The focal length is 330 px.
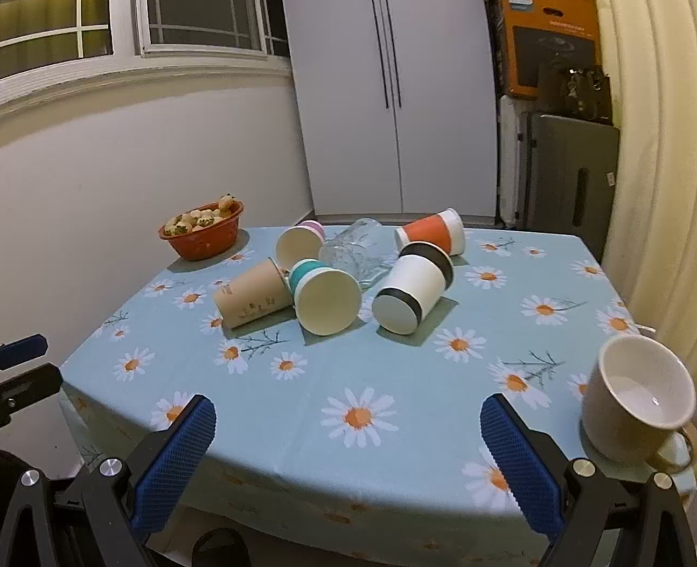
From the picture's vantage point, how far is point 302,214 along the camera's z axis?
72.63 inches

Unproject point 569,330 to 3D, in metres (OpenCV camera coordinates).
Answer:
(0.255, 0.049, 0.318)

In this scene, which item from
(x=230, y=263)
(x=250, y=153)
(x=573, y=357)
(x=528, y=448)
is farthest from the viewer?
(x=250, y=153)

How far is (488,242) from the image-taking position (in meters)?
0.527

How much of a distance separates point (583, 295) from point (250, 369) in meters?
0.434

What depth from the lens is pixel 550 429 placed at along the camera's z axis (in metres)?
0.219

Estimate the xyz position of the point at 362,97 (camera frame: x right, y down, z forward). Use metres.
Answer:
(0.070, -0.945, 1.485)

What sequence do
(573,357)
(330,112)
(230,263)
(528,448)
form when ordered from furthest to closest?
1. (330,112)
2. (230,263)
3. (573,357)
4. (528,448)

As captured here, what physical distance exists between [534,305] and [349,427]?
27.3 cm

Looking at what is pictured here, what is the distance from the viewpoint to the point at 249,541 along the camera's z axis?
0.484 metres

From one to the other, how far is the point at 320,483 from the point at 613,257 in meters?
1.303

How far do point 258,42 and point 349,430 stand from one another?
1677 millimetres

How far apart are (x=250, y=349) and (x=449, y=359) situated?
8.65 inches

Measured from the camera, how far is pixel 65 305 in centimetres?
56.8

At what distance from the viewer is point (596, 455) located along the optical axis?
18.4cm

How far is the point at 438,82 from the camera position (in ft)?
4.416

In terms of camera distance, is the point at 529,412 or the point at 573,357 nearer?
the point at 529,412

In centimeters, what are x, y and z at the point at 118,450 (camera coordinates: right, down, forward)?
(-34.6, 24.2, 35.9)

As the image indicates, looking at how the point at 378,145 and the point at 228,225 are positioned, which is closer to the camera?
the point at 228,225

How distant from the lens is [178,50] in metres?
0.784

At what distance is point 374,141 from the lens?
5.246 ft

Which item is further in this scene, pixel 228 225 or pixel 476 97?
pixel 476 97

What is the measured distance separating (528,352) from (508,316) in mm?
63
